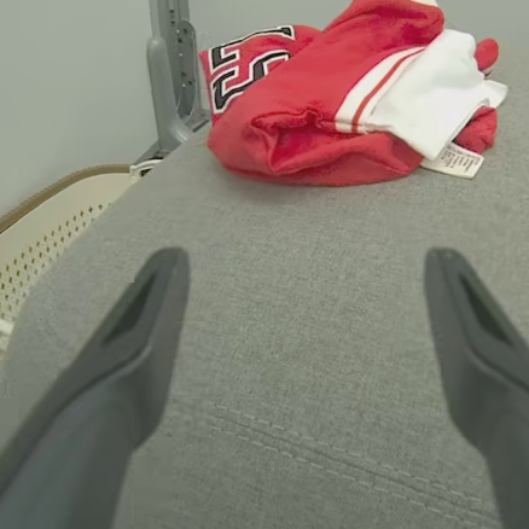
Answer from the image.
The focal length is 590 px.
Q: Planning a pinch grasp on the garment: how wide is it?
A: About 0.196 metres, judging by the image.
